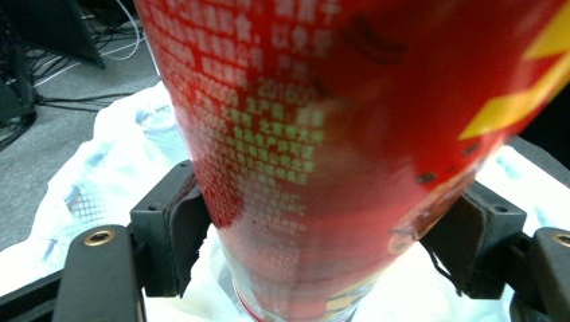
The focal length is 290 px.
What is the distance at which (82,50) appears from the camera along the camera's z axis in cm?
135.8

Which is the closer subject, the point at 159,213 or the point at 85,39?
the point at 159,213

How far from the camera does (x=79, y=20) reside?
1.237 meters

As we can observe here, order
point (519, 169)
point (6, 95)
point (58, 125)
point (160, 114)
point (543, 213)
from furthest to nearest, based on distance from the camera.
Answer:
point (58, 125), point (6, 95), point (519, 169), point (543, 213), point (160, 114)

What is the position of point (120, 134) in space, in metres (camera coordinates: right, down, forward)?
(-0.097, -0.016, 0.172)

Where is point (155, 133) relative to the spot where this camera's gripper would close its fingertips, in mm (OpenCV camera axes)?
(-93, -25, 74)

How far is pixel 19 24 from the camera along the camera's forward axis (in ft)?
4.599

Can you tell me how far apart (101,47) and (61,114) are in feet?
1.954

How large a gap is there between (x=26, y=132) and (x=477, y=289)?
1810 mm

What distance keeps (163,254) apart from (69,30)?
65.36 inches

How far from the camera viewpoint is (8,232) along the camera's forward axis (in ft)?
3.482

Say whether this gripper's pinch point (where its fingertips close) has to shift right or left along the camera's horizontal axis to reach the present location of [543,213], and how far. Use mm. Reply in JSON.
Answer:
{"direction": "right", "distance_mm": 403}

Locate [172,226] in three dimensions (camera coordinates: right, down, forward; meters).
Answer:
(-0.028, 0.016, 0.071)

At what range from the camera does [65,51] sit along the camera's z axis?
1.415m

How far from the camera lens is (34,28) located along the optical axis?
54.42 inches

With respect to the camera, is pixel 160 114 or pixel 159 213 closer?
pixel 159 213

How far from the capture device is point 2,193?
1156 millimetres

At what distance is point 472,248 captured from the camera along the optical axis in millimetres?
75

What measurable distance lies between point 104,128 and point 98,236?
12.3cm

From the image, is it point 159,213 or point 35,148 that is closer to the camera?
point 159,213

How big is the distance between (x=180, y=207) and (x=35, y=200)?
145.3 centimetres

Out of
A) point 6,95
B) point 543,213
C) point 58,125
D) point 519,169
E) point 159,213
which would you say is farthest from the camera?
point 58,125

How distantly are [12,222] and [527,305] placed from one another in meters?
1.500

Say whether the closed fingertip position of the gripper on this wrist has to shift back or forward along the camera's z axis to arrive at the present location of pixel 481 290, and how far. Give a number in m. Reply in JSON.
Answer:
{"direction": "back", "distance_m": 0.037}

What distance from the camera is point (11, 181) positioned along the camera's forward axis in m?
1.193

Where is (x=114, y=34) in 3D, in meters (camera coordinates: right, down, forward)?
(-1.075, -0.804, 1.827)

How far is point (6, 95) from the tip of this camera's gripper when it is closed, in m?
1.700
